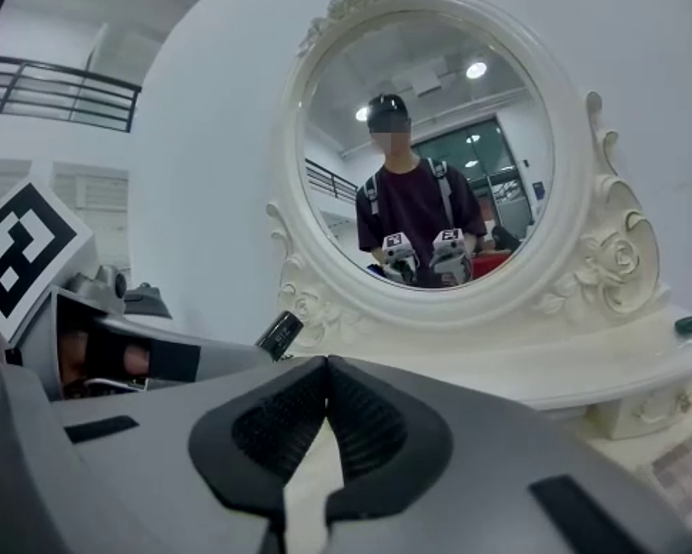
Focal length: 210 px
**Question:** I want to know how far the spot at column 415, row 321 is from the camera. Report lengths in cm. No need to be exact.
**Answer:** 32cm.

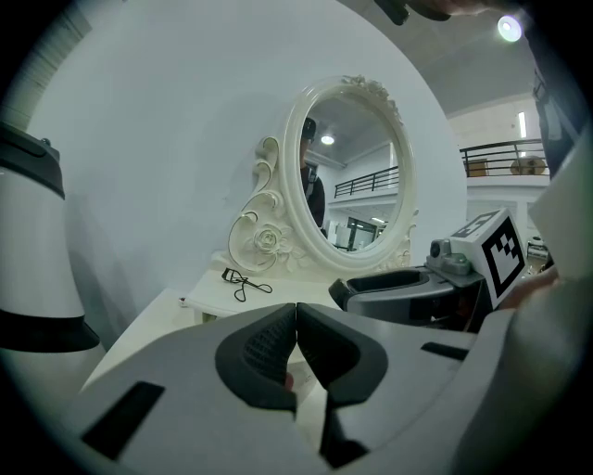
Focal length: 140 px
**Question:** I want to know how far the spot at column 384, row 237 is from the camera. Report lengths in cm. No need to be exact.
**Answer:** 47cm.

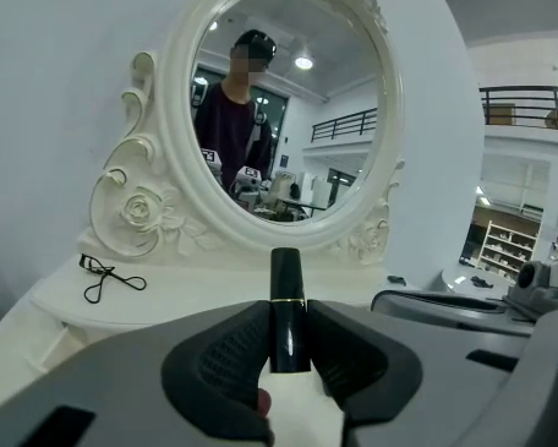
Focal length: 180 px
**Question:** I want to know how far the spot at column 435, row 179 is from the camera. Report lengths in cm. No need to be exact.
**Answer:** 58cm.

